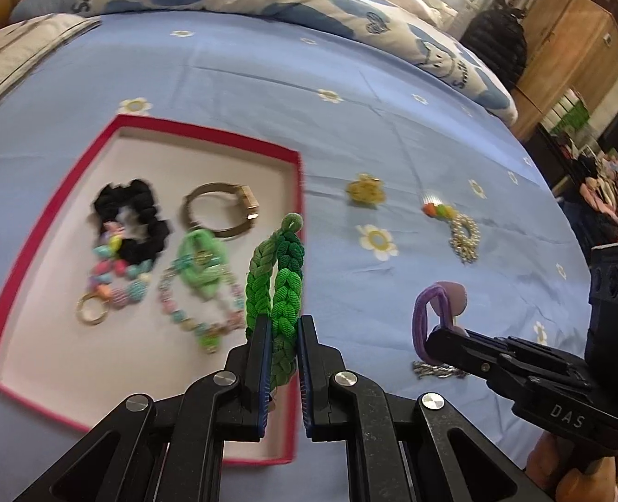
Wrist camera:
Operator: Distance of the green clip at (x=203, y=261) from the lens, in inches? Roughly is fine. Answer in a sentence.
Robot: From the viewpoint of this photo, the green clip at (x=203, y=261) is 8 in away.
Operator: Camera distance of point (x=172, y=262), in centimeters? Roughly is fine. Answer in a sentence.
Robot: The range from the camera to point (x=172, y=262) is 20 cm.
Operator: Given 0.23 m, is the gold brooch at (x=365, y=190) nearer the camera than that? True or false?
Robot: False
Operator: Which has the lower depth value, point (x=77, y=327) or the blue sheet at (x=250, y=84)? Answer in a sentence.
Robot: Of point (x=77, y=327) and the blue sheet at (x=250, y=84), the lower depth value goes to point (x=77, y=327).
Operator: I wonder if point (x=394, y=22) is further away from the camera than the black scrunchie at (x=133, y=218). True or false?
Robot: True
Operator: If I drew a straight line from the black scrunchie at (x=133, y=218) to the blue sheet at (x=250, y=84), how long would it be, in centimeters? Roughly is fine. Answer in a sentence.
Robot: The actual distance between the black scrunchie at (x=133, y=218) and the blue sheet at (x=250, y=84) is close to 30 cm.
